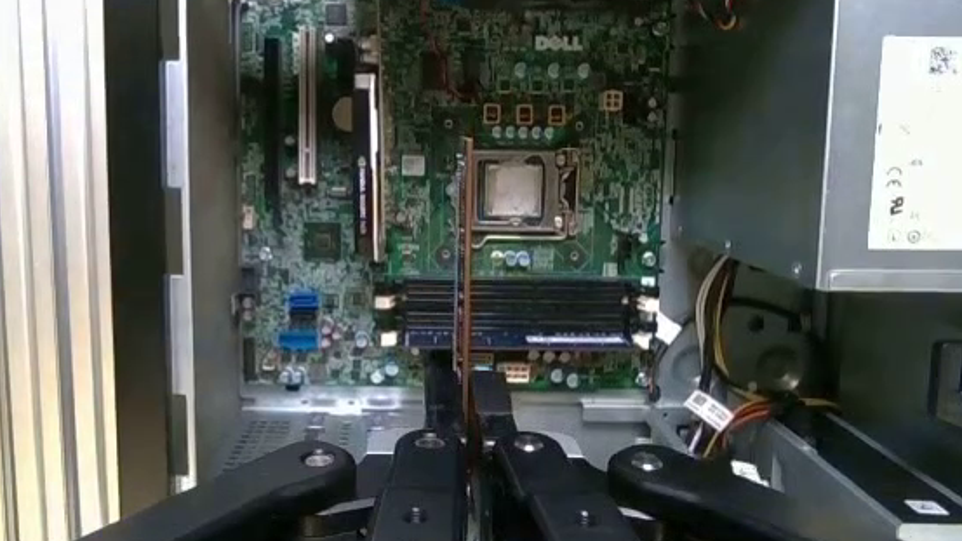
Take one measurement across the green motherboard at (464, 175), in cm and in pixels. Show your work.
Real size: about 24.1 cm
Edges: (242, 175), (661, 175)
Size in pixels = 661 - 242 = 419 px
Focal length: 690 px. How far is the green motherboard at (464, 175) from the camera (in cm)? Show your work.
Distance from the camera = focal length * real size / size in pixels = 690 * 24.1 / 419 = 39.7 cm
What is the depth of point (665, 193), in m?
0.400
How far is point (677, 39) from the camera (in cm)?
39.3
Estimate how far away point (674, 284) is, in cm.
41.1
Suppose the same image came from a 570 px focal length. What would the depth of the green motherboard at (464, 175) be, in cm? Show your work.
Distance from the camera = focal length * real size / size in pixels = 570 * 24.1 / 419 = 32.8 cm
